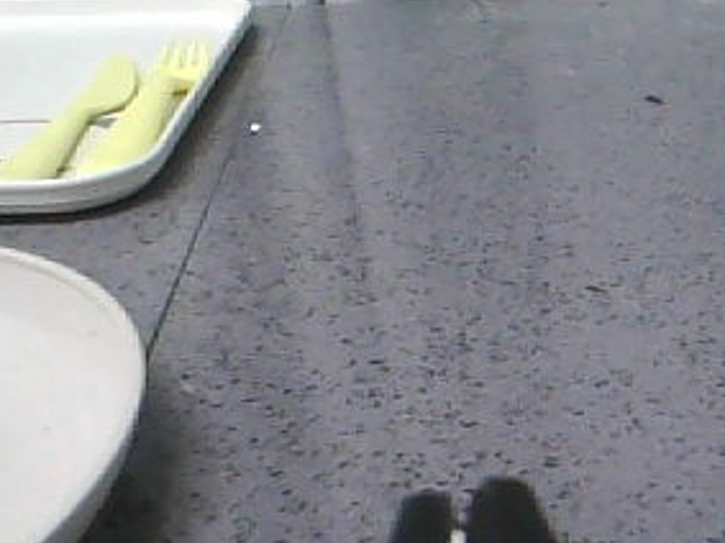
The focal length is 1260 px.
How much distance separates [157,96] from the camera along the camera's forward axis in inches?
20.23

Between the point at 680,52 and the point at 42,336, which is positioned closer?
the point at 42,336

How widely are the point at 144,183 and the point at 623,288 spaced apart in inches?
6.85

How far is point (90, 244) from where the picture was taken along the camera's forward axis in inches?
16.28

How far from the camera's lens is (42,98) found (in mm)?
543

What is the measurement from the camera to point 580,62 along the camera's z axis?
56.3 cm

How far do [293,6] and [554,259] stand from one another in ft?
1.14

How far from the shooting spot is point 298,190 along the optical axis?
442 millimetres

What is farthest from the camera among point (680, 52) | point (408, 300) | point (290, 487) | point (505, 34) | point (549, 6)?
point (549, 6)

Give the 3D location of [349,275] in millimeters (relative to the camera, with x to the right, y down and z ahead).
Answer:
(-4, 1, 379)

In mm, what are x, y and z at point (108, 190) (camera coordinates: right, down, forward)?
(-84, -27, 430)

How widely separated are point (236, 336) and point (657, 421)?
4.66 inches

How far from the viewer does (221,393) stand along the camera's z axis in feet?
1.06

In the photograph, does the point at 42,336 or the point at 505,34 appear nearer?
the point at 42,336

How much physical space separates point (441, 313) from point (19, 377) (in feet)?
0.37

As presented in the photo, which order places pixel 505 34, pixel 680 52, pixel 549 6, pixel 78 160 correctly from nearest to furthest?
pixel 78 160, pixel 680 52, pixel 505 34, pixel 549 6

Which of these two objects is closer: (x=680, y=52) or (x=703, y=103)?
(x=703, y=103)

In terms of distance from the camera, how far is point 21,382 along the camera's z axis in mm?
330

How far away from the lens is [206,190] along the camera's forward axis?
0.45 meters

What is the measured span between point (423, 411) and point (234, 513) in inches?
2.19

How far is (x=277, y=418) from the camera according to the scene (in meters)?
0.31

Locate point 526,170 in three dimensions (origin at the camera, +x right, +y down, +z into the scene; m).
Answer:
(0.059, -0.036, 0.447)

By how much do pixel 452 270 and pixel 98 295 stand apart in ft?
0.37
